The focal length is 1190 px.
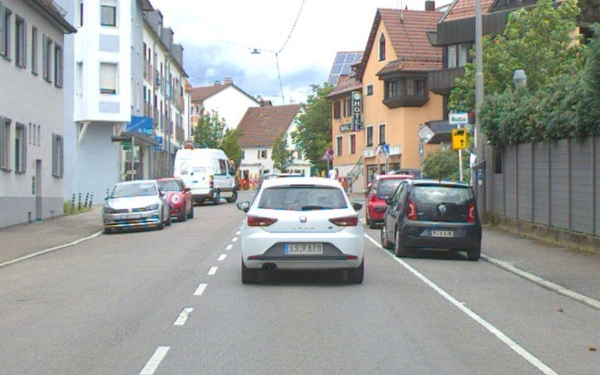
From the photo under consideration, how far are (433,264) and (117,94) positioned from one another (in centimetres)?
3879

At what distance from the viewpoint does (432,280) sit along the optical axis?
17.7 meters

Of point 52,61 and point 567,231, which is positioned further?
point 52,61

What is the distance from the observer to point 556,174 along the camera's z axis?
25.8 m

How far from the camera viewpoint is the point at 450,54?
6982 centimetres

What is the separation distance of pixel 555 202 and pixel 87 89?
34.9 metres

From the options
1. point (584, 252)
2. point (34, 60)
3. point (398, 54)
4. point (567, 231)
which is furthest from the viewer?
point (398, 54)

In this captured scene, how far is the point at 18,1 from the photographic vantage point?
36.6 m

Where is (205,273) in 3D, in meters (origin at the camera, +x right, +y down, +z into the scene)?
(-1.45, 1.27, 18.51)

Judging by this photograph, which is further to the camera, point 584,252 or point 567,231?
point 567,231

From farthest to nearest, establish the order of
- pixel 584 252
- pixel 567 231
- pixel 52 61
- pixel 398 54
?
pixel 398 54 → pixel 52 61 → pixel 567 231 → pixel 584 252

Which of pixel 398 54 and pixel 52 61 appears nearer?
pixel 52 61

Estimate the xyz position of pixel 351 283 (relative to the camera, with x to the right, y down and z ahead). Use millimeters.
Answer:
(728, 1278, 16760)

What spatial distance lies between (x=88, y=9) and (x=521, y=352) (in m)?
48.7

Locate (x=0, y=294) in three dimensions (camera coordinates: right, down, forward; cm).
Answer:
(-409, 140, 1653)

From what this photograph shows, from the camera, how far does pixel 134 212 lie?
34.6m

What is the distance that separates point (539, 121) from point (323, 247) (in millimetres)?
11696

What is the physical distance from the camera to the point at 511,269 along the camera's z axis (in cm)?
2038

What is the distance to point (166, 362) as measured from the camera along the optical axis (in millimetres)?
9901

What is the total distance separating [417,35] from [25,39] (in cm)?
4356

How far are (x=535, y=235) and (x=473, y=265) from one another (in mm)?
6936

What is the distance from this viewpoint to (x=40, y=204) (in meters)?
40.5

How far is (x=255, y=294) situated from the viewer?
15538mm
